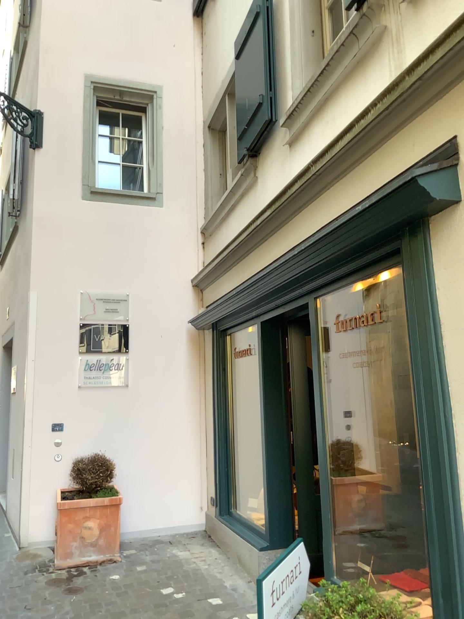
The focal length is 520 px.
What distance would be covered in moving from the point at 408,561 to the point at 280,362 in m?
1.70

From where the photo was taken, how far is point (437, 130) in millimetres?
2111

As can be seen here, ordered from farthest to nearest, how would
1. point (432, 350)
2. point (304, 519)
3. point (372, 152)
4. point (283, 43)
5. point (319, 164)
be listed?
point (283, 43) > point (304, 519) > point (319, 164) > point (372, 152) > point (432, 350)

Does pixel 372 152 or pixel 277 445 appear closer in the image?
pixel 372 152

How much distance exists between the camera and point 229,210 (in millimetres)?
4934

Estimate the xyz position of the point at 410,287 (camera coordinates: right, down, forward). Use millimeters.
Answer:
(773, -87, 2238)

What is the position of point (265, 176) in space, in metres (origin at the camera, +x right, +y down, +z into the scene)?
(0.26, -1.02, 4.01)

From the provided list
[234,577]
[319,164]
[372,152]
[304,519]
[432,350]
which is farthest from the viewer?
[234,577]

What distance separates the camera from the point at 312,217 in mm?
3119

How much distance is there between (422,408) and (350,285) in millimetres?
1000

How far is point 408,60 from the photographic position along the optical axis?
7.34ft

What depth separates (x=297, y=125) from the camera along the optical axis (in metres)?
3.42

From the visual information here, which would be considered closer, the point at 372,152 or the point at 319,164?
the point at 372,152

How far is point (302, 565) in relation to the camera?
1841 mm

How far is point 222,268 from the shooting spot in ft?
16.0

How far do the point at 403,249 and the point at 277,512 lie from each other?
257 cm

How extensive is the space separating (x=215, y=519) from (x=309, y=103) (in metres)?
3.71

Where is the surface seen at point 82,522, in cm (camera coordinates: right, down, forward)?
(-131, 186, 447)

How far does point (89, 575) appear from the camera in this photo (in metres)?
4.18

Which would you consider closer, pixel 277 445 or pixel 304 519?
pixel 304 519

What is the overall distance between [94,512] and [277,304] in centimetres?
249

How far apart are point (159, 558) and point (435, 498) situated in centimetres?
323

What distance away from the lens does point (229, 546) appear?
14.6ft
